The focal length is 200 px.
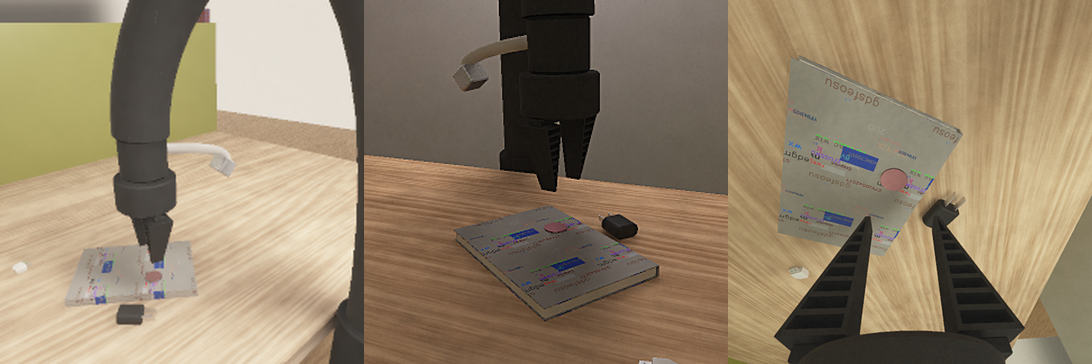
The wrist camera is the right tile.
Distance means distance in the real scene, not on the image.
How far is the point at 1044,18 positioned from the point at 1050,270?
34.1 centimetres

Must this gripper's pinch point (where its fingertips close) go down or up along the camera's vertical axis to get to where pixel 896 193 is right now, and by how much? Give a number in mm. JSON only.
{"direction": "up", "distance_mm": 19}

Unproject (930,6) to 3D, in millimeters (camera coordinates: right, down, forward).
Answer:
(12, -106, 118)

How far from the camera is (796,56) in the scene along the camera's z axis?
0.434 ft

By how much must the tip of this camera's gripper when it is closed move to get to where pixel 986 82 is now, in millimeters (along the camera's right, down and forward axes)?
(62, -104, 0)

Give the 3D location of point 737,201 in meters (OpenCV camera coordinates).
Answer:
(-0.185, 0.021, 0.211)

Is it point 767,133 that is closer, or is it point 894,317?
point 767,133

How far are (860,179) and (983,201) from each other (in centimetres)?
13.4

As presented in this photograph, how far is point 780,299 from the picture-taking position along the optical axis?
14.14 inches

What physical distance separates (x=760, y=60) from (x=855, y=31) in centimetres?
6.8

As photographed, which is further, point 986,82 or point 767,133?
point 767,133

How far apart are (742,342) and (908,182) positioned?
674 millimetres

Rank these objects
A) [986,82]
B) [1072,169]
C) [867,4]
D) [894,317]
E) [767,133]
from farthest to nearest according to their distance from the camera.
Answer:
1. [894,317]
2. [1072,169]
3. [767,133]
4. [986,82]
5. [867,4]

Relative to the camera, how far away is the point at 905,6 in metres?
0.118

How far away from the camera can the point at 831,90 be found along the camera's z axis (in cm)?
13.4

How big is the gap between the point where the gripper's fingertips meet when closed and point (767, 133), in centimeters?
13.5

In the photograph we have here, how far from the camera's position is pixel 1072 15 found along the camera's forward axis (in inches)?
4.82

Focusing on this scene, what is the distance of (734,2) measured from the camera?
11.6 centimetres

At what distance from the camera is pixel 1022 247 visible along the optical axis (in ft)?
0.898

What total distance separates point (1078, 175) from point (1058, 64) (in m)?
0.117

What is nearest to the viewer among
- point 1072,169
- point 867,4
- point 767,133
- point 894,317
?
point 867,4

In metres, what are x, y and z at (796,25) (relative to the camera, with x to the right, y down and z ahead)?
(-0.071, -0.097, 0.123)

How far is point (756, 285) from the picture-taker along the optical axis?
0.323 m

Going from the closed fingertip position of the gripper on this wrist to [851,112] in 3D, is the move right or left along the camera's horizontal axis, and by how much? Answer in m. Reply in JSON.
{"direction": "left", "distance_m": 0.037}

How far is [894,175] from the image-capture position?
0.176 metres

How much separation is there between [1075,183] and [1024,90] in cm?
12.5
